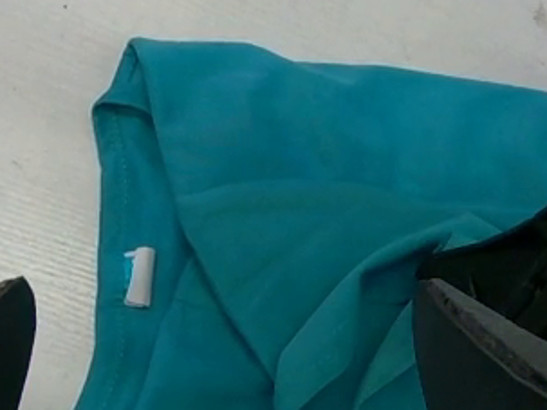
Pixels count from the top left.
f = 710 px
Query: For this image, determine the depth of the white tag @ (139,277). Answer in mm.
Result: About 316 millimetres from the camera.
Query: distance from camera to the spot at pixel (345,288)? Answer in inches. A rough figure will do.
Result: Estimated at 12 inches.
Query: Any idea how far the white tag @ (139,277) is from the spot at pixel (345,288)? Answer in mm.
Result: Roughly 91 millimetres in a straight line.
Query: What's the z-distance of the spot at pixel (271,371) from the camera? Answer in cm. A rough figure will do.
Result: Close to 31 centimetres.
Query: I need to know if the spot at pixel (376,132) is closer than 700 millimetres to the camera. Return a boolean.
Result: True
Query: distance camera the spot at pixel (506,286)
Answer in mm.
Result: Close to 258 millimetres.
